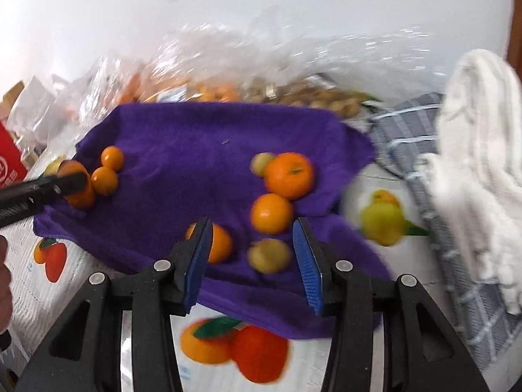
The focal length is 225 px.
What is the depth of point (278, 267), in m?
0.15
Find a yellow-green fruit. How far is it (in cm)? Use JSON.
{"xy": [270, 255], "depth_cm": 15.1}
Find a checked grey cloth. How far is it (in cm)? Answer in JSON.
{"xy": [412, 137], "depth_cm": 20.1}
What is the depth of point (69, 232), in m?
0.17
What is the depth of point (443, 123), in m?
0.19
